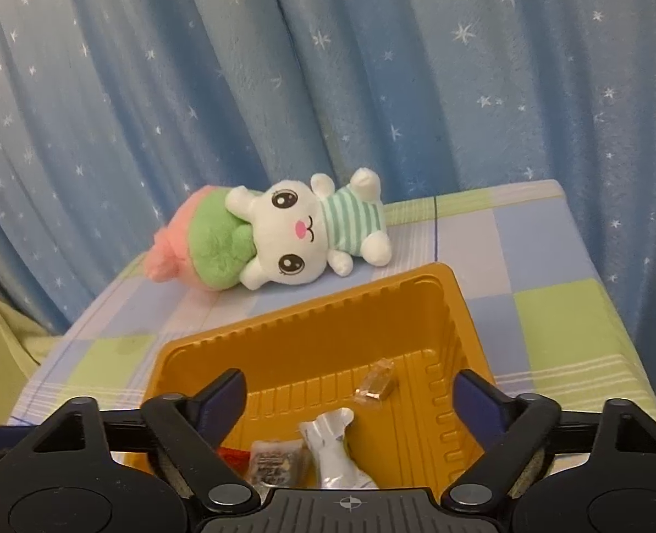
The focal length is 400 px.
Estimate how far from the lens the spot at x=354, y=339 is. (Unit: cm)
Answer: Close to 33.9 centimeters.
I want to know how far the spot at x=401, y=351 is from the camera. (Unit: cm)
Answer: Looks like 33.9 centimeters.
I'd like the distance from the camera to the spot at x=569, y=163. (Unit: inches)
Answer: About 22.9 inches.
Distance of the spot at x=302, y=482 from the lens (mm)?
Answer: Its depth is about 269 millimeters.
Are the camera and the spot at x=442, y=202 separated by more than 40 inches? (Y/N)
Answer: N
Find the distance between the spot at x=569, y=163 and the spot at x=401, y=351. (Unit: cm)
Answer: Looks like 48.0 centimeters.
